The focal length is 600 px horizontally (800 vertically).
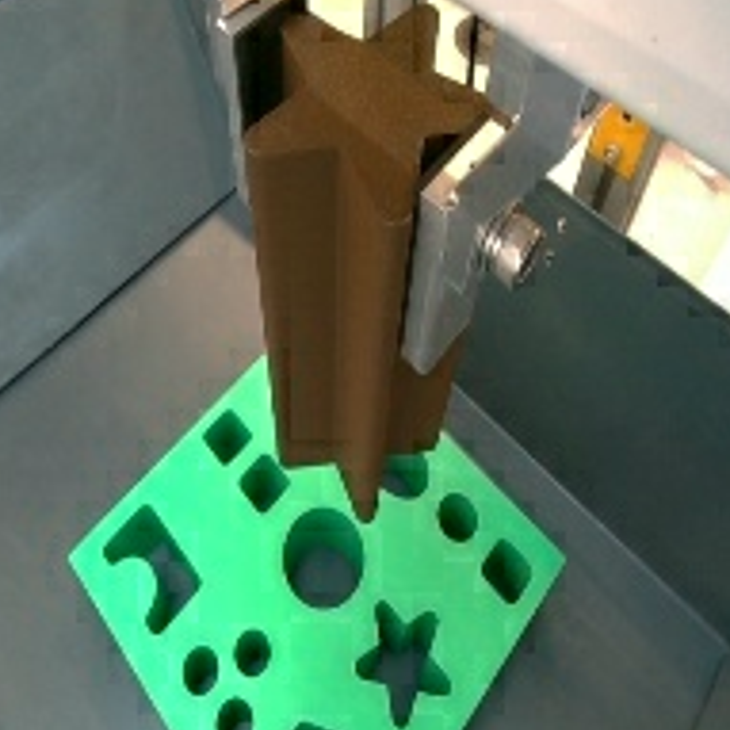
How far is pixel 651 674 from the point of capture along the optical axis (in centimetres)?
41.5

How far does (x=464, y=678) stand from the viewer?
0.36 meters

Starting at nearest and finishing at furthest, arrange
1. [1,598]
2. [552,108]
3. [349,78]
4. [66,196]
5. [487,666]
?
1. [552,108]
2. [349,78]
3. [487,666]
4. [1,598]
5. [66,196]

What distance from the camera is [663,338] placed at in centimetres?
37.3

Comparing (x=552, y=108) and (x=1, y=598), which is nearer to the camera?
(x=552, y=108)

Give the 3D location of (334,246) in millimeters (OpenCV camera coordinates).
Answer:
(-7, -19, 130)

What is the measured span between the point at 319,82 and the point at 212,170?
1.654ft

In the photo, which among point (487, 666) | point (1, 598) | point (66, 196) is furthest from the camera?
point (66, 196)

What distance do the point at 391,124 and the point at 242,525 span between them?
30.8 cm

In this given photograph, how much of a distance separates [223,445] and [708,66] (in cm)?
40.8

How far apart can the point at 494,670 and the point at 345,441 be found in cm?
24.3

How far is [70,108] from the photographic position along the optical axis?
1.686ft

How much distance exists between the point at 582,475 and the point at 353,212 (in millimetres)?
387

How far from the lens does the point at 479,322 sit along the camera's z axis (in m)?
0.47

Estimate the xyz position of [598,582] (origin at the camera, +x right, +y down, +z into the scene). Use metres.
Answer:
(0.166, 0.118, 0.441)

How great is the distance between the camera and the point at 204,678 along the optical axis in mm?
374

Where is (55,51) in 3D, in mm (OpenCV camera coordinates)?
(-274, -209, 505)

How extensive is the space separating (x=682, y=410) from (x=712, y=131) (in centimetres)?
35.6

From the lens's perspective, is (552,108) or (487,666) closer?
(552,108)

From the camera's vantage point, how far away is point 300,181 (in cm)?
11.8

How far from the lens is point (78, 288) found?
51.7cm

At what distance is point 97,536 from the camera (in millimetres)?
378

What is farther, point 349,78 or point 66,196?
point 66,196
